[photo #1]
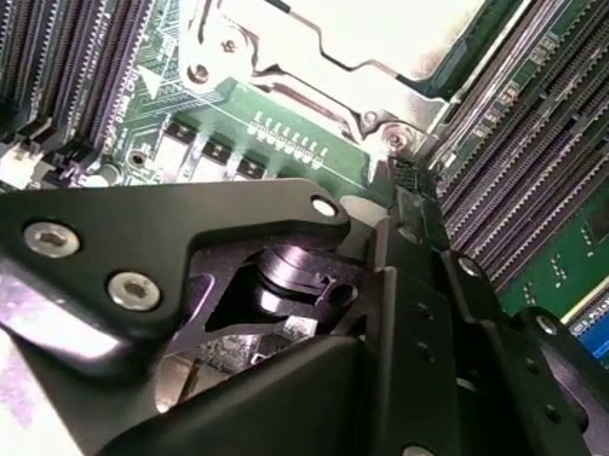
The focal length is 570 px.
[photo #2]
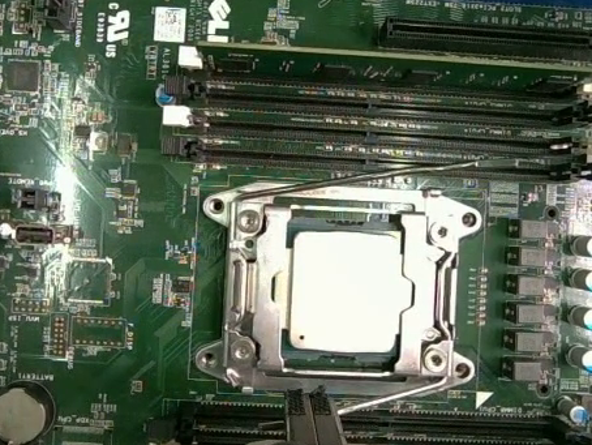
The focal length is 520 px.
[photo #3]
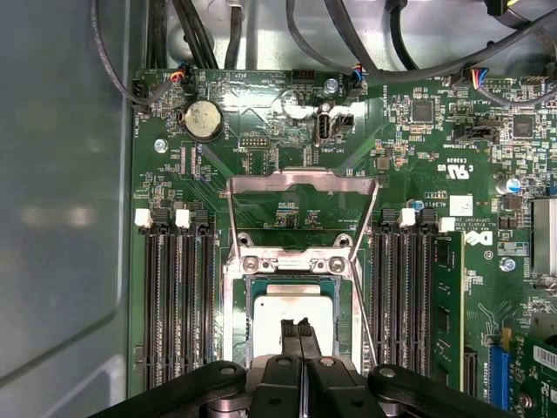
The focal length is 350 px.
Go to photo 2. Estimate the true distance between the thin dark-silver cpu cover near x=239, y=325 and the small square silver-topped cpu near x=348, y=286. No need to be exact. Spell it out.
four centimetres

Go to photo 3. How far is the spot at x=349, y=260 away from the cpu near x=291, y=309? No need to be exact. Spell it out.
four centimetres

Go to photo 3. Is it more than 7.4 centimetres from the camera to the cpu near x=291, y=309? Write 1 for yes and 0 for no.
1

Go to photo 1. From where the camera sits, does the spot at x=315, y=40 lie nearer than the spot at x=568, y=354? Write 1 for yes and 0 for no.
0

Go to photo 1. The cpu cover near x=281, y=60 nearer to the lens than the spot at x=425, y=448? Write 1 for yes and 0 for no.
0

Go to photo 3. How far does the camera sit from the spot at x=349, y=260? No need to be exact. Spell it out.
eighteen centimetres

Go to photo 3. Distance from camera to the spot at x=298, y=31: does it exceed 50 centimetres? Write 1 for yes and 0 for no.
0

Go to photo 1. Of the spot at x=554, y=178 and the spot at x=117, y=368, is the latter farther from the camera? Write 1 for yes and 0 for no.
0

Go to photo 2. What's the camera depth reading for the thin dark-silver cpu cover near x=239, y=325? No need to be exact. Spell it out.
nineteen centimetres

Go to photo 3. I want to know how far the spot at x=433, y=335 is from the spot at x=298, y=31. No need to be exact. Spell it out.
nineteen centimetres

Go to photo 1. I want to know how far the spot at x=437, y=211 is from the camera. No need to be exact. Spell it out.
fourteen centimetres

